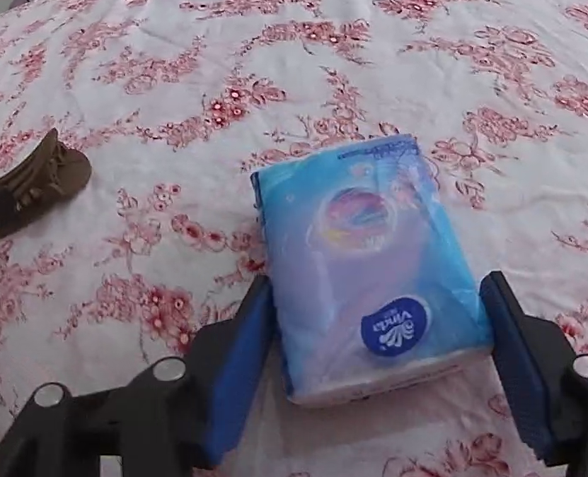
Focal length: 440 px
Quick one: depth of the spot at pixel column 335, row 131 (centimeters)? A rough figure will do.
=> The camera is 17 centimeters from the spot at pixel column 335, row 131.
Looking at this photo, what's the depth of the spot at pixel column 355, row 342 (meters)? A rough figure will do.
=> The camera is 0.10 meters from the spot at pixel column 355, row 342.
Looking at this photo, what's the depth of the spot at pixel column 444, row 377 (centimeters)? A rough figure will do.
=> It's 11 centimeters away.
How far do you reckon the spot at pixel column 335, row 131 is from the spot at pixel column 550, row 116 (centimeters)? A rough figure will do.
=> Roughly 9 centimeters in a straight line.
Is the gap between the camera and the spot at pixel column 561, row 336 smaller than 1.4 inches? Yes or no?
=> No.
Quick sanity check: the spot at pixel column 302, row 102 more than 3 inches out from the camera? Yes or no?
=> Yes.
